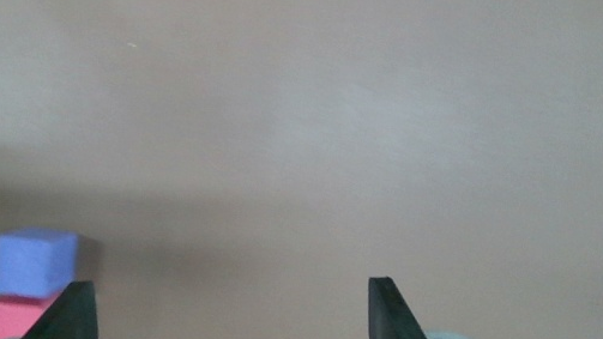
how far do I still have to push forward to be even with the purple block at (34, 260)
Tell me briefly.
Still 30.8 centimetres.
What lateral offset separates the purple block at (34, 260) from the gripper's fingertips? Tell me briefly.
Approximately 22.7 centimetres to the left.
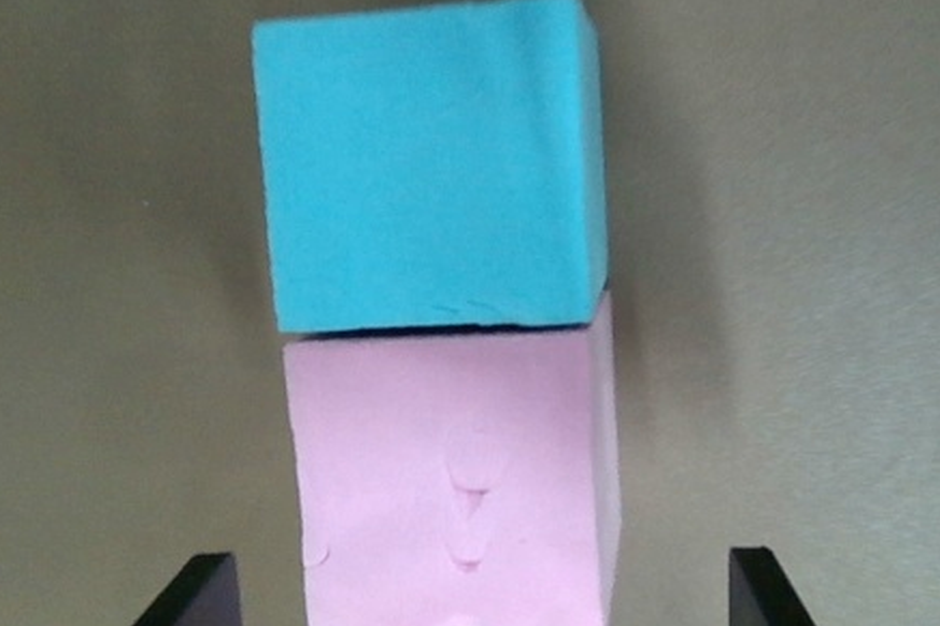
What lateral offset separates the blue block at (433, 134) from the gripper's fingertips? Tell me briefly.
Approximately 0.8 centimetres to the left.
